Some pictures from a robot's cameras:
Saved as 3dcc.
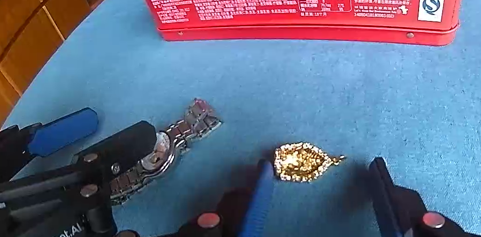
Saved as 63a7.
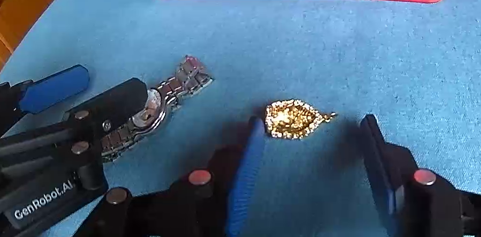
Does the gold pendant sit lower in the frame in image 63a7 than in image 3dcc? no
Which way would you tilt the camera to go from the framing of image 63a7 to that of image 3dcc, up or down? up
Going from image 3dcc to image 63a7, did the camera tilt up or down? down
